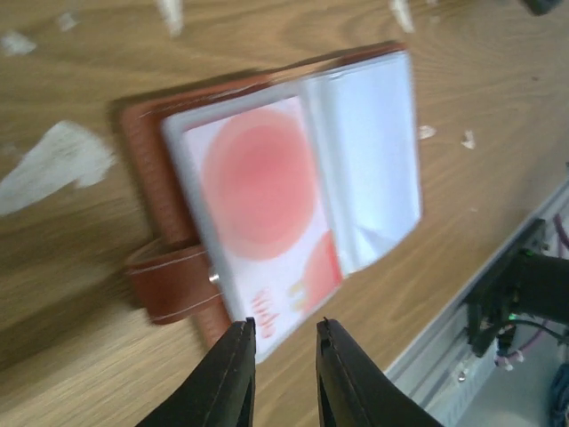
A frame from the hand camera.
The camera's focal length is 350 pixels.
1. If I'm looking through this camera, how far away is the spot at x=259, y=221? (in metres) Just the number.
0.126
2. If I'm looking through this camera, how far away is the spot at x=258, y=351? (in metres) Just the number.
0.132
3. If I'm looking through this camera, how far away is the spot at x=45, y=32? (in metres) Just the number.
0.089
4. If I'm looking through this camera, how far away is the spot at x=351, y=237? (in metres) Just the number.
0.169
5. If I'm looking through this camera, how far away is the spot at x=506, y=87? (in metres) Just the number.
0.302
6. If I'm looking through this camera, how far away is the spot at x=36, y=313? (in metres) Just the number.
0.095
